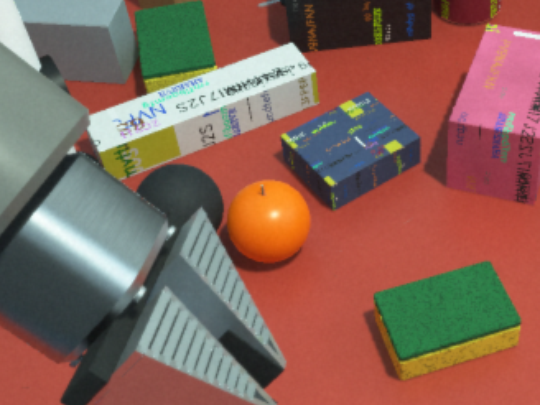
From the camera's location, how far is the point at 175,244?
0.985 ft

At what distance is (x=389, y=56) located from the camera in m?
0.85

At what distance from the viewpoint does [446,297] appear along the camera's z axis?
0.62 meters

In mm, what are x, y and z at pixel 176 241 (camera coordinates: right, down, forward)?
(-29, 12, 302)

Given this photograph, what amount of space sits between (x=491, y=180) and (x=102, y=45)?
14.31 inches

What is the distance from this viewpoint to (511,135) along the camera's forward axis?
26.13 inches

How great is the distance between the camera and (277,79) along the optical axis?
2.581 ft

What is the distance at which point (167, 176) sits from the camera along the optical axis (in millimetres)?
680

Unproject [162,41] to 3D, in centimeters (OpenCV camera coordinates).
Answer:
(-9.5, -14.4, 84.5)

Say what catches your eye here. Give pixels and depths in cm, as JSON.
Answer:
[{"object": "box", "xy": [201, 111], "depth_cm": 77.0}]

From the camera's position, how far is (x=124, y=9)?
33.43 inches

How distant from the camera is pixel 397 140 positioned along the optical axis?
0.73 metres
